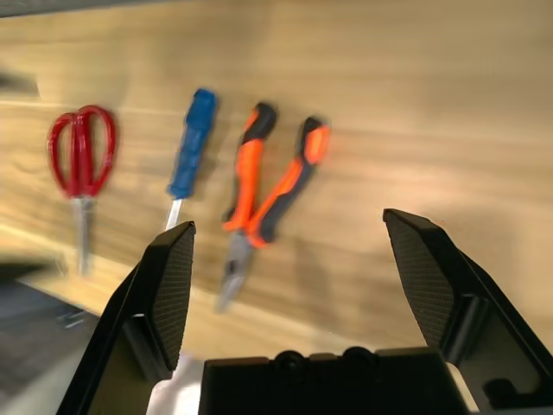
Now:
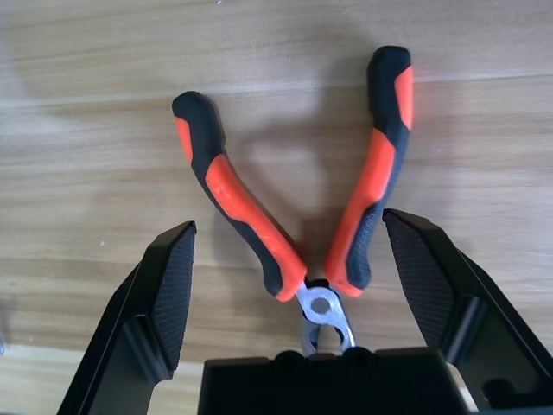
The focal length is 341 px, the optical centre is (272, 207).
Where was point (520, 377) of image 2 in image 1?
on the gripper
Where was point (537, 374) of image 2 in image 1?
on the gripper
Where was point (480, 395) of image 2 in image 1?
on the gripper
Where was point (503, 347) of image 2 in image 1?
on the gripper
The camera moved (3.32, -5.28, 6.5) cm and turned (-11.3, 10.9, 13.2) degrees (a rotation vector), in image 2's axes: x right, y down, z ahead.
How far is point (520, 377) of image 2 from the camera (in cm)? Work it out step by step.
Same point in image 1: it moves with the camera, so can't triangulate
Depth ≈ 6.8 cm
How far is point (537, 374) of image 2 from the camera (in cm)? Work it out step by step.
Same point in image 1: it moves with the camera, so can't triangulate
Depth ≈ 6.4 cm
